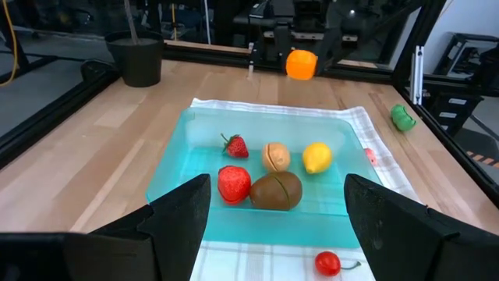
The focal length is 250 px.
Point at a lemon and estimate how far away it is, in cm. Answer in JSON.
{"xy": [317, 153], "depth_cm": 36.6}
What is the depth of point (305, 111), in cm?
54.6
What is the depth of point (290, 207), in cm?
29.6
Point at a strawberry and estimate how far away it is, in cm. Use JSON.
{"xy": [236, 148], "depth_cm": 38.7}
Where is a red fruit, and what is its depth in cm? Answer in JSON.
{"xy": [235, 179], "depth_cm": 30.6}
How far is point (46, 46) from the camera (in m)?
2.766
